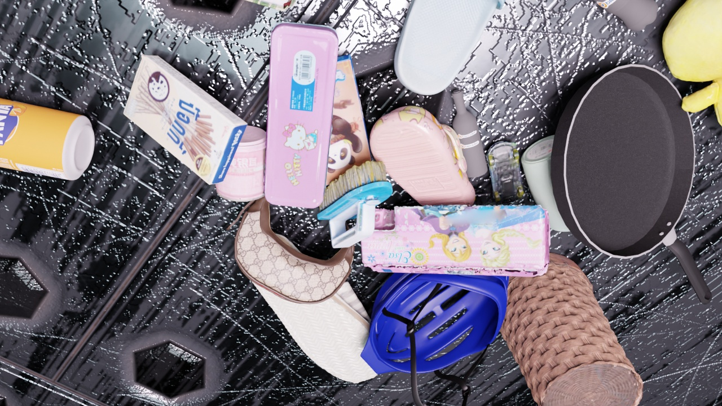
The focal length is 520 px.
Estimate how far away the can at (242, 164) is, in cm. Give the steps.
Edges: (246, 126), (243, 202)
Physical size ≈ 9.4 cm
Size in pixels = √((246 − 243)² + (202 − 126)²) = 76 px
Distance = focal length × physical size / size in pixels = 520 × 9.4 / 76 = 64.3 cm
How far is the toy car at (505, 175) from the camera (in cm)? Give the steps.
Edges: (500, 141), (510, 202)
Physical size ≈ 8.0 cm
Size in pixels = √((510 − 500)² + (202 − 141)²) = 62 px
Distance = focal length × physical size / size in pixels = 520 × 8.0 / 62 = 67.1 cm
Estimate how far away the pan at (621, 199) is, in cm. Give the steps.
Edges: (617, 67), (706, 303)
Physical size ≈ 31.2 cm
Size in pixels = √((706 − 617)² + (303 − 67)²) = 252 px
Distance = focal length × physical size / size in pixels = 520 × 31.2 / 252 = 64.4 cm
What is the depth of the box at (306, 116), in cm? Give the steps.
Edges: (306, 24), (289, 206)
Physical size ≈ 21.0 cm
Size in pixels = √((306 − 289)² + (206 − 24)²) = 183 px
Distance = focal length × physical size / size in pixels = 520 × 21.0 / 183 = 59.7 cm
